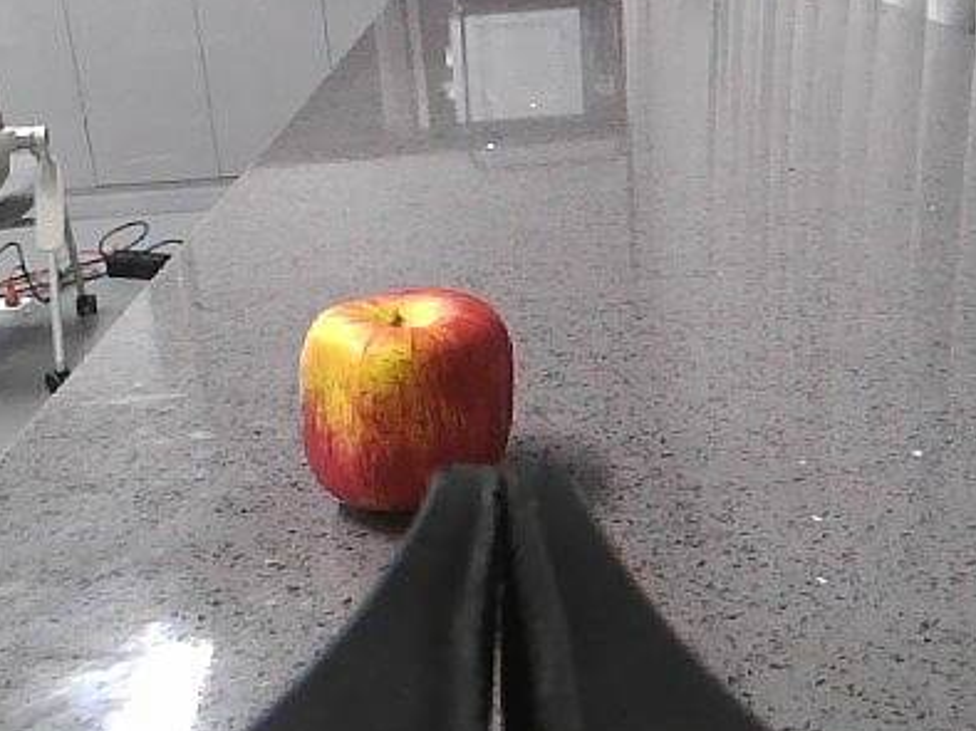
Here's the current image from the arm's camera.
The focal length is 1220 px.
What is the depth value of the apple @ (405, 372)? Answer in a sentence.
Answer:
The distance from the camera to the apple @ (405, 372) is 36.7 centimetres.
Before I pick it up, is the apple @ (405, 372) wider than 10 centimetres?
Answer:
nope
